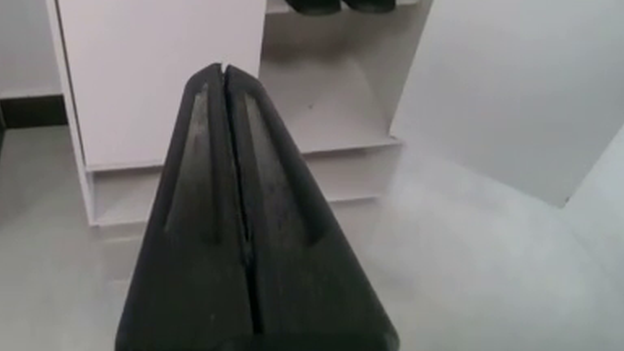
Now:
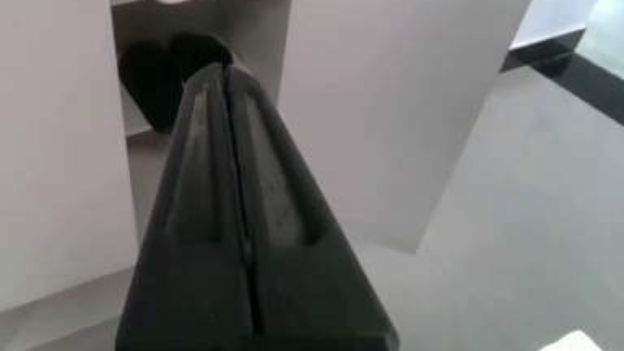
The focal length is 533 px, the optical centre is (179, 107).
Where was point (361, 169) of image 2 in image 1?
[519, 96]
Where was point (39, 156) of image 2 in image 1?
out of view
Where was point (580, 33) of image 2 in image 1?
out of view
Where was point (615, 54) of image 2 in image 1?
out of view
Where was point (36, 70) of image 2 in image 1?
out of view
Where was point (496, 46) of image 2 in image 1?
out of view
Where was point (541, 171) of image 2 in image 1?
out of view
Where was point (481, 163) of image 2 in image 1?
out of view
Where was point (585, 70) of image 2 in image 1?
out of view
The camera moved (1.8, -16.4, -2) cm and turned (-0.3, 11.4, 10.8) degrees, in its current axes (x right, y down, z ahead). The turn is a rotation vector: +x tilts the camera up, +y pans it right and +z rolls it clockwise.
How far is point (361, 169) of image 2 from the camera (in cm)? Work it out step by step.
Match in image 1: (519, 96)
Lens distortion: small
Corrected for the turn = (519, 96) rotated by (0.3, -11.4, -10.8) degrees = (378, 46)
Disparity in y = 46 - 169 = -123 px
Pixels from centre = 46 - 107 = -61 px
Depth = (focal length * move down - pixels from centre * move ahead) / disparity = (533 * (-16.4) - (-61) * (-2)) / (-123) = (-8741.2 - 122) / (-123) = -8863.2 / (-123) = 72.1 cm
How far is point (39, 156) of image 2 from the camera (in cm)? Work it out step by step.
Match in image 1: out of view, so can't triangulate
Depth by eye ≈ 59.1 cm
